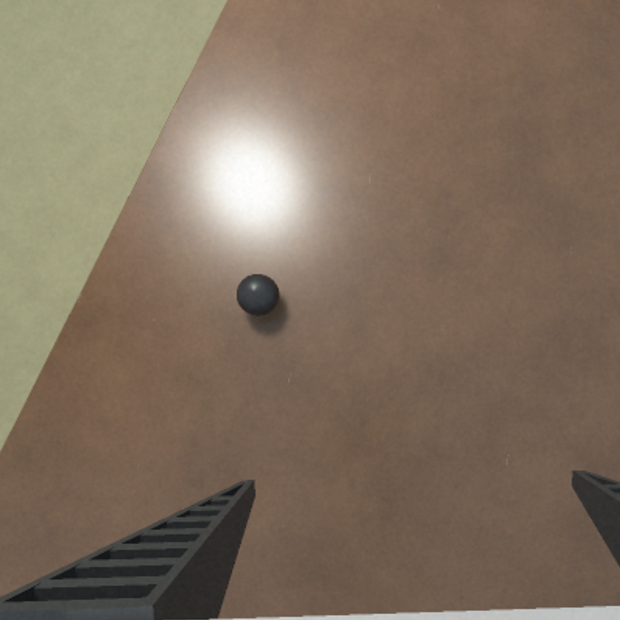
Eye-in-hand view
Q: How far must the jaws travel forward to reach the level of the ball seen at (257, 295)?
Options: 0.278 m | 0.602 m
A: 0.278 m
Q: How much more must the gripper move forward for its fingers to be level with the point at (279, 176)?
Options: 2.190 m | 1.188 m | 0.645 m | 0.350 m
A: 0.350 m
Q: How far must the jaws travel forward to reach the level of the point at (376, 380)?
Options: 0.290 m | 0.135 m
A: 0.290 m
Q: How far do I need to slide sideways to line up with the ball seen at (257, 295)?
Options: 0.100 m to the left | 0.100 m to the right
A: 0.100 m to the left
